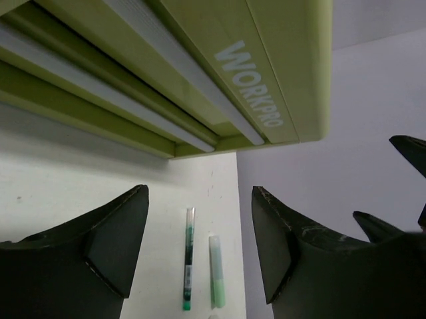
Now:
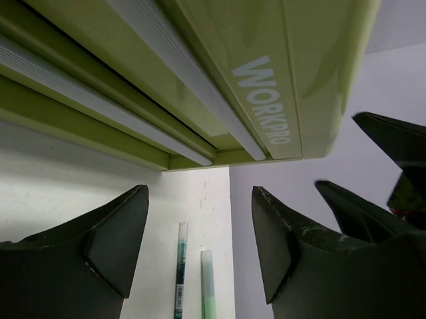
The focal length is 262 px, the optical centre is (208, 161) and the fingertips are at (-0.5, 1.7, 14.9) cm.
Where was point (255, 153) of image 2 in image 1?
[253, 138]
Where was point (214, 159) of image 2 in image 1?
[216, 146]
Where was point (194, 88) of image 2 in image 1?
[187, 75]
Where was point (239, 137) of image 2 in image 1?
[236, 123]
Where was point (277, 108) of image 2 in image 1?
[262, 90]
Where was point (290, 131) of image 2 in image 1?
[280, 112]
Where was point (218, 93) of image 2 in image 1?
[207, 77]
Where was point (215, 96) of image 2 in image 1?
[205, 81]
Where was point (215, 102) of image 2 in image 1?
[207, 87]
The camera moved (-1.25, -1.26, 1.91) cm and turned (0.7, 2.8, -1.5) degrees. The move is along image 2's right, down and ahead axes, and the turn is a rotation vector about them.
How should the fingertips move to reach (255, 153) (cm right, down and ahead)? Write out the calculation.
Same point in image 1: (253, 138)
Lens distortion: small
Corrected for the turn = (253, 138) rotated by (-0.7, -2.8, 1.5) degrees = (240, 142)
Parallax in x = 240 - 255 = -15 px
Pixels from centre = 240 - 208 = 32 px
Depth = (focal length * move right - pixels from centre * move ahead) / parallax = (262 * (-1.25) - 32 * 1.91) / (-15) = (-327.5 - 61.12) / (-15) = -388.62 / (-15) = 25.9 cm
Right of the camera = (x - centre x) * depth / focal length = (255 - 208) * 25.9 / 262 = 4.6 cm
Down from the camera = (y - centre y) * depth / focal length = (153 - 161) * 25.9 / 262 = -0.8 cm
Offset = (right, down, depth) - fingertips = (4.6, -0.8, 25.9) - (-0.5, 1.7, 14.9) = (5.1, -2.5, 11.0) cm
Is that point where the fingertips would close? no
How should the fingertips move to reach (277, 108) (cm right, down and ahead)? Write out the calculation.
Same point in image 1: (262, 90)
Lens distortion: small
Corrected for the turn = (262, 90) rotated by (-0.7, -2.8, 1.5) degrees = (250, 95)
Parallax in x = 250 - 277 = -27 px
Pixels from centre = 250 - 208 = 42 px
Depth = (focal length * move right - pixels from centre * move ahead) / parallax = (262 * (-1.25) - 42 * 1.91) / (-27) = (-327.5 - 80.22) / (-27) = -407.72 / (-27) = 15.1 cm
Right of the camera = (x - centre x) * depth / focal length = (277 - 208) * 15.1 / 262 = 4.0 cm
Down from the camera = (y - centre y) * depth / focal length = (108 - 161) * 15.1 / 262 = -3.1 cm
Offset = (right, down, depth) - fingertips = (4.0, -3.1, 15.1) - (-0.5, 1.7, 14.9) = (4.5, -4.8, 0.2) cm
Is that point where the fingertips would close? no
